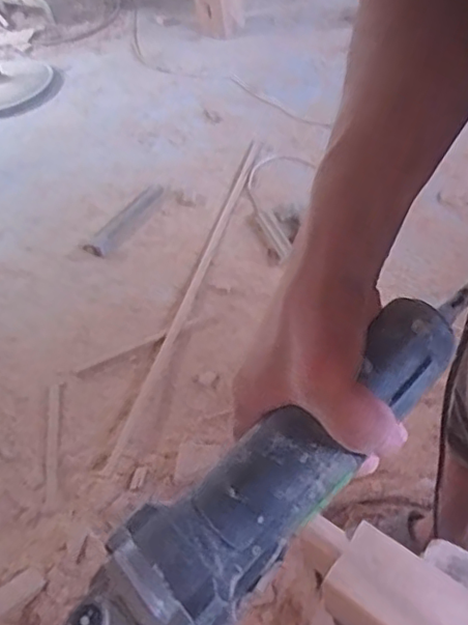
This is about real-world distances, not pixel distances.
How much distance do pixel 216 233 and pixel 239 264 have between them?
14.2cm

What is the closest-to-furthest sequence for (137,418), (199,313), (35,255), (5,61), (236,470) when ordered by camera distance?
1. (236,470)
2. (137,418)
3. (199,313)
4. (35,255)
5. (5,61)

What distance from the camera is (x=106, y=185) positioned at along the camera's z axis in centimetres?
188.4

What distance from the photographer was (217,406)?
134.4 centimetres

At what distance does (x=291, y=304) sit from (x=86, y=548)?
1.039 meters

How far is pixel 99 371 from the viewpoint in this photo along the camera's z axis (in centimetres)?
143.7

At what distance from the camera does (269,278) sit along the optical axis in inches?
61.96

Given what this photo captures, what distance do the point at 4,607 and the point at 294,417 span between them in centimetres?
96.9

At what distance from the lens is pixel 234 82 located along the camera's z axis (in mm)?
2171

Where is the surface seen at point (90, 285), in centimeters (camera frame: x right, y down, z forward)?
(-38.2, -7.4, 162.2)

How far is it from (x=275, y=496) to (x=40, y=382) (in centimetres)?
123.2

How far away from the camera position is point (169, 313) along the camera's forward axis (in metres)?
1.521

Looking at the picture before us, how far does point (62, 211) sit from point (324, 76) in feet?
3.509

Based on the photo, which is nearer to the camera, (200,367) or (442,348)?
(442,348)

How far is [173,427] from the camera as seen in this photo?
134.2 cm

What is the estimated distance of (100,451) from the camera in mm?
1318

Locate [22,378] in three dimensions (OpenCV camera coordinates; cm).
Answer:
(-49.5, 15.2, 145.2)

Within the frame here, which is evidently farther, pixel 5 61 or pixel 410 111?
pixel 5 61

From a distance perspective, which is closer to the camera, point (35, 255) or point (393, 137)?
point (393, 137)

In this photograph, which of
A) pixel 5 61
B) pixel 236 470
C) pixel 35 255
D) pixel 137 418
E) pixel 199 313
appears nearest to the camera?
pixel 236 470

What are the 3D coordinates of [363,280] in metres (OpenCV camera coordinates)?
(0.072, -0.018, 0.328)

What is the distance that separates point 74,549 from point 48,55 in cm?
191.2

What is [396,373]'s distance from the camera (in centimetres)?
32.2
